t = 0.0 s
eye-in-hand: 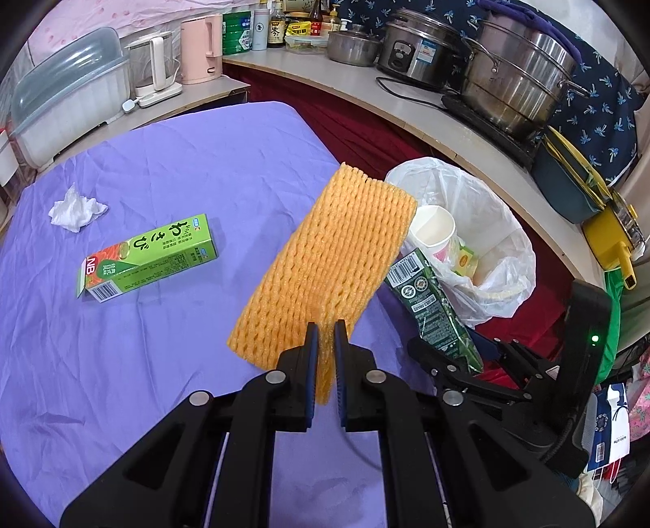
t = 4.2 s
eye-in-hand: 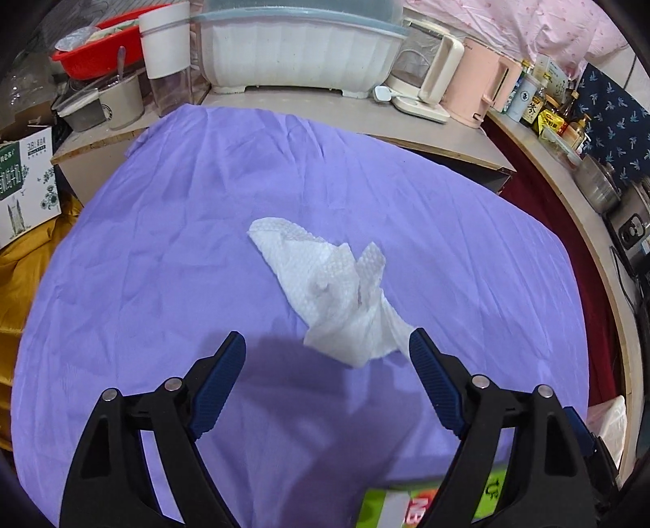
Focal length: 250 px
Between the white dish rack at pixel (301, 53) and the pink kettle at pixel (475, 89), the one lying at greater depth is the pink kettle.
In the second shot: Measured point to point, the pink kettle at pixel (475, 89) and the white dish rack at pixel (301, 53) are 42.7 cm apart.
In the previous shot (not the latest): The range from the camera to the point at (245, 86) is 55.8 cm.
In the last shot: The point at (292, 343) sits 15.2 cm from the camera.
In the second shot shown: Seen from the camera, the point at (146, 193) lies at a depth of 18.3 cm.
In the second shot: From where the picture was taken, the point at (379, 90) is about 40.8 cm away.
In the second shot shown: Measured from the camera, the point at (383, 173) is 24.8 cm away.
